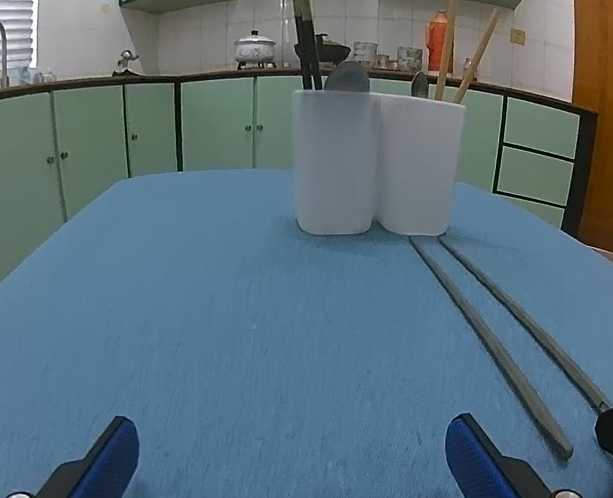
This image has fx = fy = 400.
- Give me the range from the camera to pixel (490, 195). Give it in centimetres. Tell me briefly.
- The distance between the lens and pixel (490, 195) is 55.2 centimetres.
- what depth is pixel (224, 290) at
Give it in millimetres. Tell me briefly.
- The camera sees pixel (224, 290) at a depth of 244 millimetres.
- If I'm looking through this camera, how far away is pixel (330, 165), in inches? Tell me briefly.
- From the lens, pixel (330, 165) is about 12.6 inches away.
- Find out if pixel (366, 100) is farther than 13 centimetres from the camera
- yes
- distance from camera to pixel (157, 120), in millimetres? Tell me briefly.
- The z-distance from the camera to pixel (157, 120) is 1934 millimetres.
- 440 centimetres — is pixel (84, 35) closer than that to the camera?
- yes
